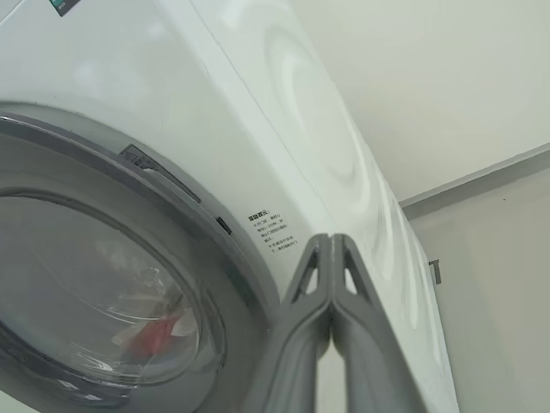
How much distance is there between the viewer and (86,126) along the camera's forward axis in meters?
0.329

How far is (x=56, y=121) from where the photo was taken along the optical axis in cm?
32.8

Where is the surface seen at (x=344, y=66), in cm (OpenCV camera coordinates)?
(15.1, -30.4, 83.5)

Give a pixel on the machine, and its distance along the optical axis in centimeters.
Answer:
[148,79], 30.6 centimeters

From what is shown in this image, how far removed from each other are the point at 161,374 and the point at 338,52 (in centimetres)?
70.0

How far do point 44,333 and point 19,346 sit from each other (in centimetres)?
3.3

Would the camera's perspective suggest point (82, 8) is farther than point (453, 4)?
No

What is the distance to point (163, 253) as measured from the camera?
0.357 metres

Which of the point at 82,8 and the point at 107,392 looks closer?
the point at 82,8

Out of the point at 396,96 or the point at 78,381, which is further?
the point at 396,96

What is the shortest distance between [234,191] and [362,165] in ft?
1.055

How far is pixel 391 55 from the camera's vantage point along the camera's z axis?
80.5cm

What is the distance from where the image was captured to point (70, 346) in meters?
0.538

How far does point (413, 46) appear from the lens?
78.9cm

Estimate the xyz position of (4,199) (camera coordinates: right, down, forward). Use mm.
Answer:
(-267, -6, 401)

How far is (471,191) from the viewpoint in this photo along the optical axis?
99.5 centimetres

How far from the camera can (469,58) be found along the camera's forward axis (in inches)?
30.58

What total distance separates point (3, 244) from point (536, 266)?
852mm
